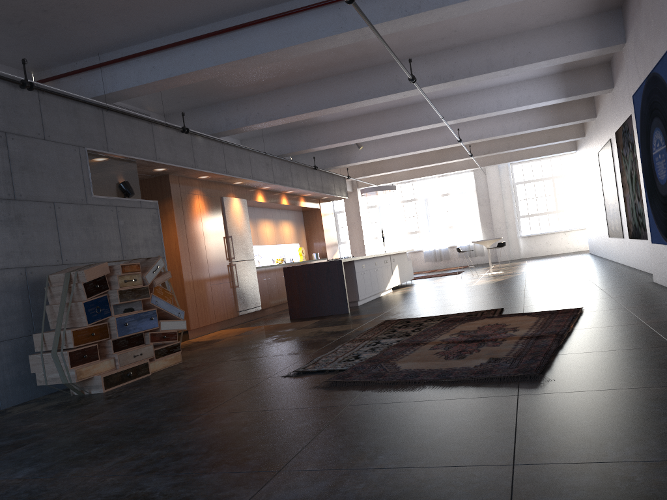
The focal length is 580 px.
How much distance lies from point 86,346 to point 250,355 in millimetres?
1795

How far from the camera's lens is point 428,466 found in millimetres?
2585

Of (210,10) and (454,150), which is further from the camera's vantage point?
(454,150)

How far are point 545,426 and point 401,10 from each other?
16.1 feet

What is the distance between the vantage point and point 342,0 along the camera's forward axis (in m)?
6.33

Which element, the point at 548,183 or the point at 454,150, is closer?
the point at 454,150

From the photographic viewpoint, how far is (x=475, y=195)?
2303cm

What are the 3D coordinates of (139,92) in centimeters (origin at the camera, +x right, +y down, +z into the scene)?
(-282, -221, 746)

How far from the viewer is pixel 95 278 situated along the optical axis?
5.88m

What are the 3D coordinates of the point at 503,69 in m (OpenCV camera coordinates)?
(2.20, -2.92, 8.72)

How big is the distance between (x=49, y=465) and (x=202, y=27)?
533 cm

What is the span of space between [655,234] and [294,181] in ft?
25.5

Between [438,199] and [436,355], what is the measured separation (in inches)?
741

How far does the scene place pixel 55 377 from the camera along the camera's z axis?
5476 mm

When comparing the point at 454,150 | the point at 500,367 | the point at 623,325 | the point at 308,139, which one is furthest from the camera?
the point at 454,150

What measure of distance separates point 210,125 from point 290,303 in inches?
136

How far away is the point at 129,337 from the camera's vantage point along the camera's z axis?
6.24 m

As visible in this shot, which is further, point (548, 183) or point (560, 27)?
point (548, 183)

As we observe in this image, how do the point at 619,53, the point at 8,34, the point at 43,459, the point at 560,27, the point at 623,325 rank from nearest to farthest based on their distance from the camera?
the point at 43,459 → the point at 623,325 → the point at 8,34 → the point at 560,27 → the point at 619,53

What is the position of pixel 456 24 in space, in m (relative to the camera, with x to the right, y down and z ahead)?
(1.35, -3.29, 7.97)

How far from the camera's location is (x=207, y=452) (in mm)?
3236

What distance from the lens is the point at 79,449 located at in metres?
3.68

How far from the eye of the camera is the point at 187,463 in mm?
3099
